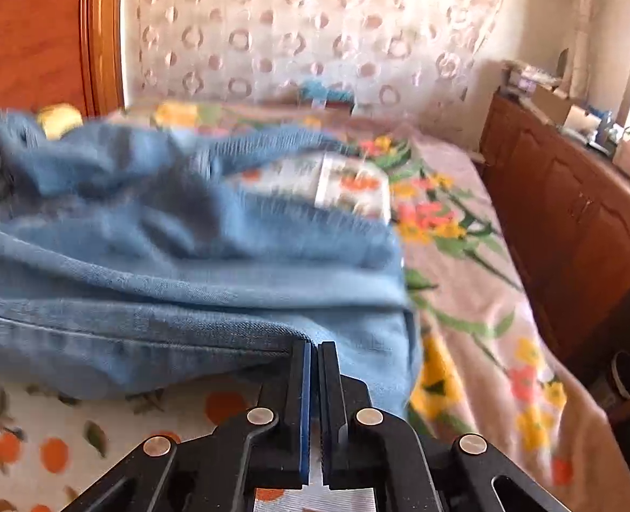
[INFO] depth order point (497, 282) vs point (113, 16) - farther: point (113, 16)
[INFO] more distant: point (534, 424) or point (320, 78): point (320, 78)
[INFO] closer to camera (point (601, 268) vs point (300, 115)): point (601, 268)
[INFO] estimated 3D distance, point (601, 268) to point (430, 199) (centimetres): 62.6
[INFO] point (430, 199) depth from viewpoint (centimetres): 91.3
